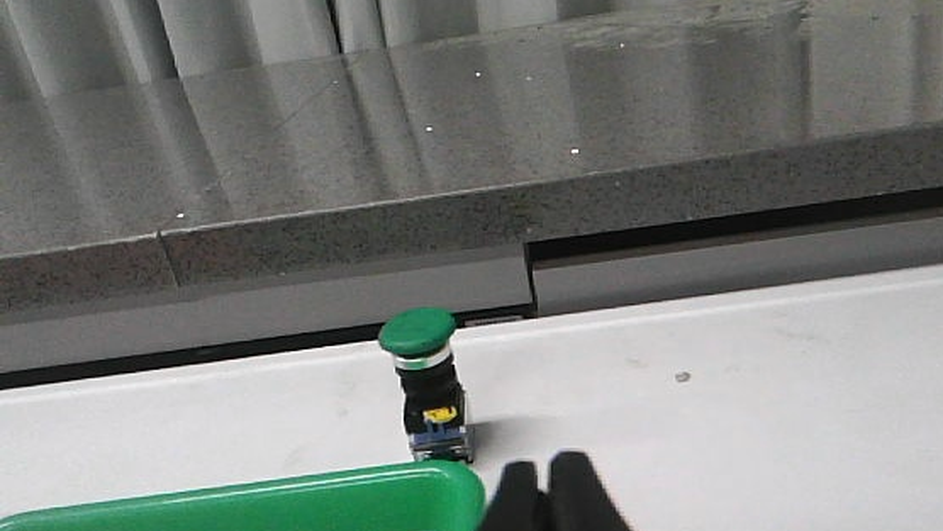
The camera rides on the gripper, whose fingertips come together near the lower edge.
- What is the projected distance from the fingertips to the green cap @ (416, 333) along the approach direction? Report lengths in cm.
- 27.4 cm
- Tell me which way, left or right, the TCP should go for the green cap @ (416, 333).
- Left
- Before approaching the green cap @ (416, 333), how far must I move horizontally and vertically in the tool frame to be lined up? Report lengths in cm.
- Left: 6.4 cm, down: 9.0 cm
